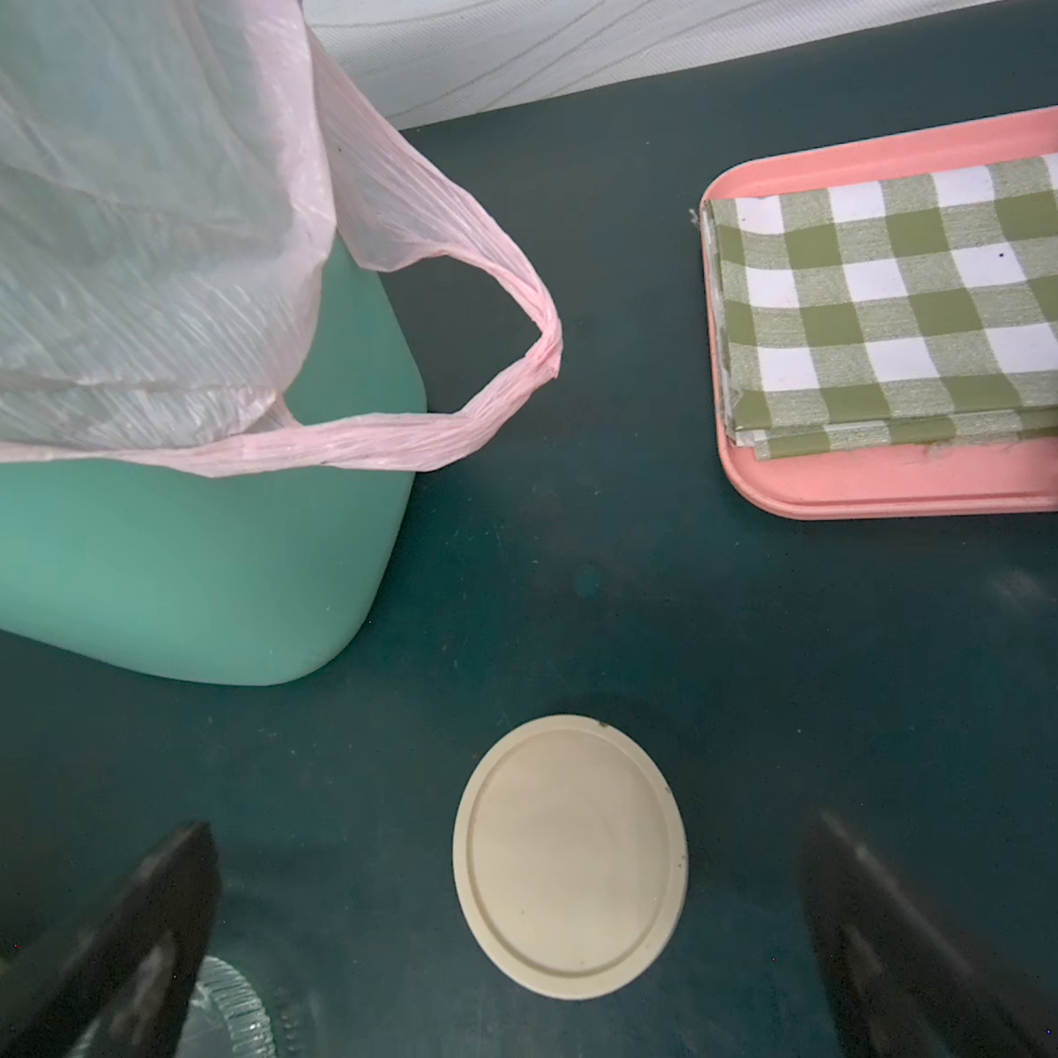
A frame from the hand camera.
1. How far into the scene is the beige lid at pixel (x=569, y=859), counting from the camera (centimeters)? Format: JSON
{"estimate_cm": 20.3}
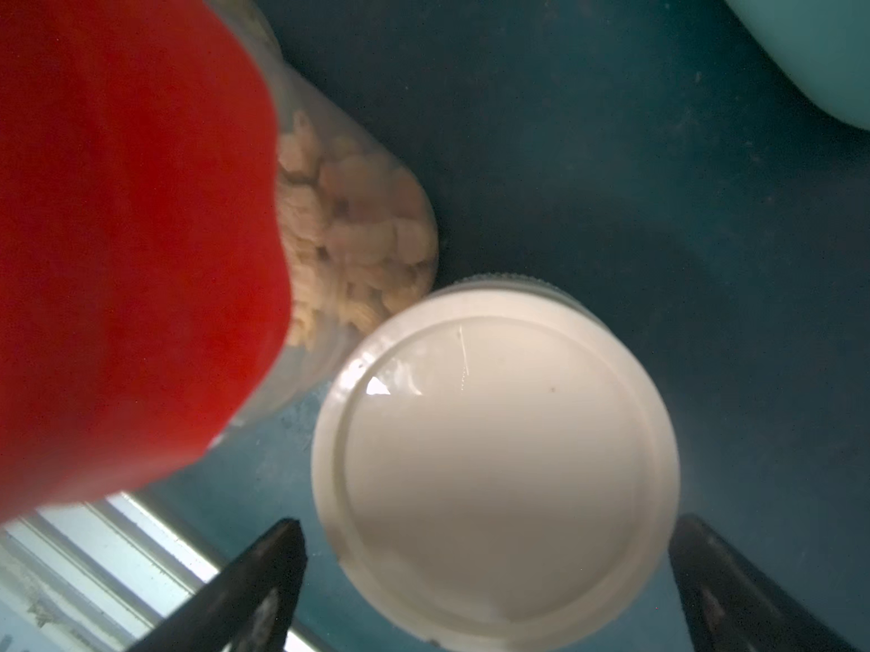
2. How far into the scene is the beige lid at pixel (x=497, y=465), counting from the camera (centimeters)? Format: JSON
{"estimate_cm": 8.0}
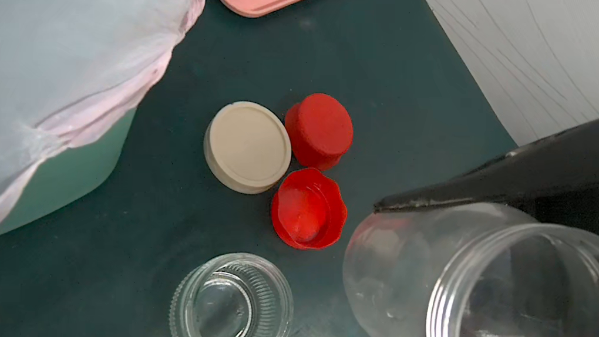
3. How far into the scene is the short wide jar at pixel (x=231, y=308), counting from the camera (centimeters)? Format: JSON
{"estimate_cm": 33.5}
